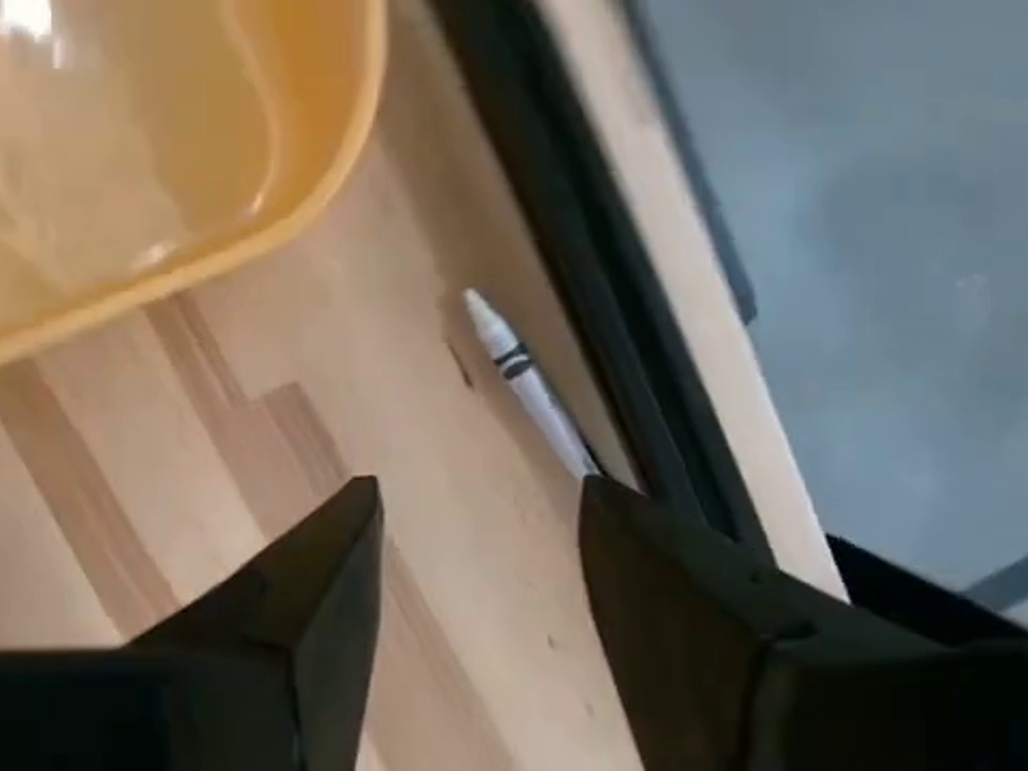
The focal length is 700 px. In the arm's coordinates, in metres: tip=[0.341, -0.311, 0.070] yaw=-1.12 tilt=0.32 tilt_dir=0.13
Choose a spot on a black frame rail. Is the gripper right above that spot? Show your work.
Black frame rail: at (570, 255)
Spot straight below the gripper: (437, 439)
Gap right in the picture ≈ 0.032 m
Gap up in the picture ≈ 0.046 m
Picture right, in the arm's axes = (cos(yaw), sin(yaw)) = (cos(-1.12), sin(-1.12)) = (0.436, -0.900)
Picture up, in the arm's axes = (-sin(yaw), cos(yaw)) = (0.900, 0.436)
Move = gap right * picture right + gap up * picture up = 0.032 * (0.436, -0.900) + 0.046 * (0.900, 0.436) = (0.055, -0.009) m
Target = tip + move = (0.341, -0.311) + (0.055, -0.009) = (0.396, -0.320) m
Length of the move = sqrt(0.055^2 + (-0.009)^2) = 0.056 m
Lined up (within 0.02 m)? 0.056 >= 0.02, so no
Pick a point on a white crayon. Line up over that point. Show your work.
White crayon: at (523, 395)
Spot straight below the gripper: (437, 439)
Gap right in the picture ≈ 0.023 m
Gap up in the picture ≈ 0.011 m
Picture right, in the arm's axes = (cos(yaw), sin(yaw)) = (cos(-1.12), sin(-1.12)) = (0.436, -0.900)
Picture up, in the arm's axes = (-sin(yaw), cos(yaw)) = (0.900, 0.436)
Move = gap right * picture right + gap up * picture up = 0.023 * (0.436, -0.900) + 0.011 * (0.900, 0.436) = (0.020, -0.016) m
Target = tip + move = (0.341, -0.311) + (0.020, -0.016) = (0.361, -0.327) m
Length of the move = sqrt(0.020^2 + (-0.016)^2) = 0.026 m
Lined up already (within 0.02 m)? 0.026 >= 0.02, so no
